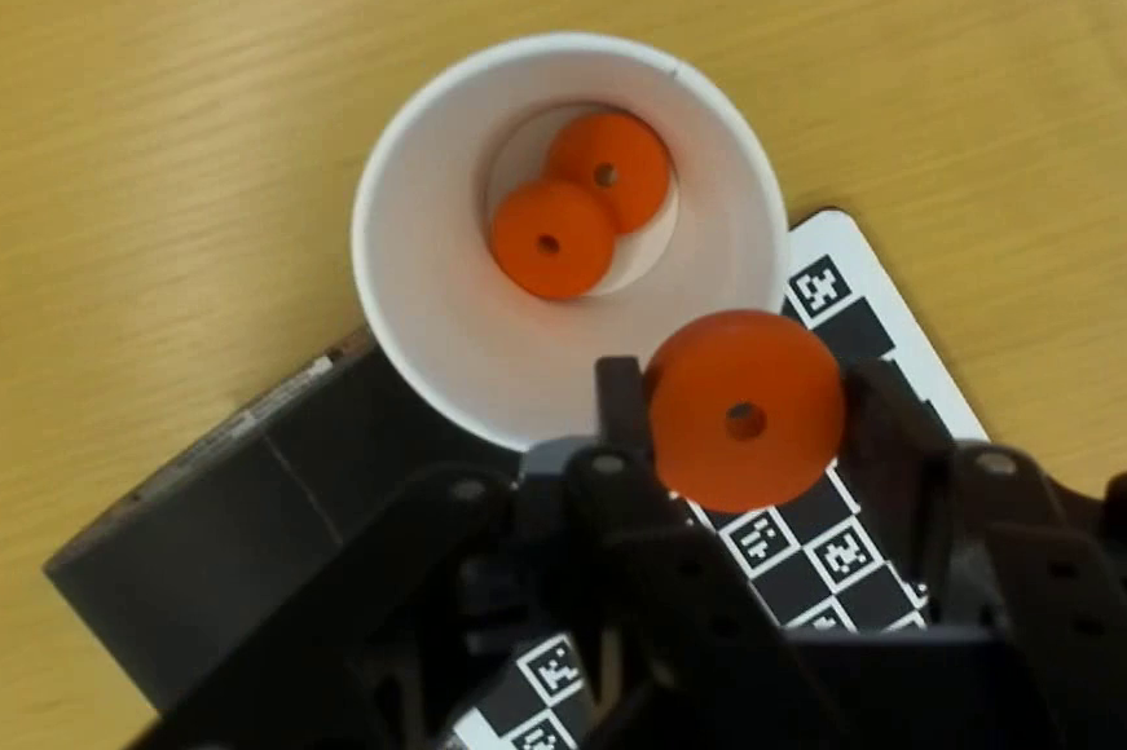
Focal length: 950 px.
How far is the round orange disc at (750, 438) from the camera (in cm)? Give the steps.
Physical span ~ 3.5 cm
Opposite edges: (733, 310), (760, 509)
Span in the image = sqrt((760 - 733)**2 + (509 - 310)**2) = 201 px
Distance from the camera = focal length * physical span / span in the image = 950 * 3.5 / 201 = 16.5 cm
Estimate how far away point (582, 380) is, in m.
0.234
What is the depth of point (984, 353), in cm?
30.4
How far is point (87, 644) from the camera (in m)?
0.339
